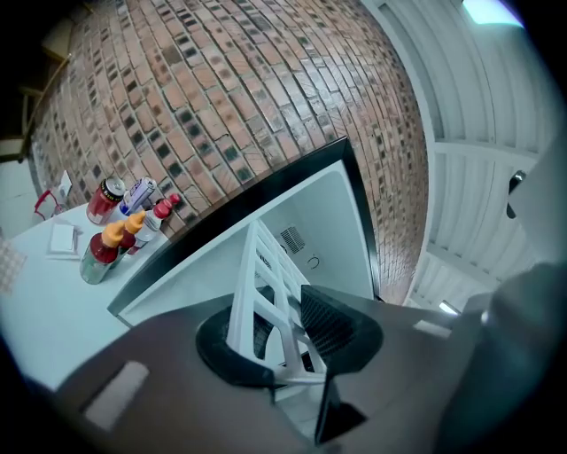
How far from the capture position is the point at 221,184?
0.405 metres

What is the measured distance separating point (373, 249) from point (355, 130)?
1.806ft

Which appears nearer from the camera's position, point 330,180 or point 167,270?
point 167,270

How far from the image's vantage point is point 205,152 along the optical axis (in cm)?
35.4

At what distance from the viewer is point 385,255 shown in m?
0.910

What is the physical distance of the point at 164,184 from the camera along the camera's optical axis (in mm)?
339

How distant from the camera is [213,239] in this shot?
0.405 ft

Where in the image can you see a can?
(104,202)

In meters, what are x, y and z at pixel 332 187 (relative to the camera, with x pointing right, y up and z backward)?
(0.064, 0.049, -0.174)

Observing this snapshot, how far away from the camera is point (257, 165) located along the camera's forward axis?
420mm

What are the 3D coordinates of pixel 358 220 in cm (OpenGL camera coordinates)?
(10.2, 0.4, -17.5)

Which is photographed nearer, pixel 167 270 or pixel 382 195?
pixel 167 270

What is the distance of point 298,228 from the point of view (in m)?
0.386

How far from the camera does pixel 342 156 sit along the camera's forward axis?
137mm

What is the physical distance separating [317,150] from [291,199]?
22.4 cm

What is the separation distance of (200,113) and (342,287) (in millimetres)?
712

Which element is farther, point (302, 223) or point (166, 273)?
point (302, 223)

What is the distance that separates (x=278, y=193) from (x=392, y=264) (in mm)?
1404
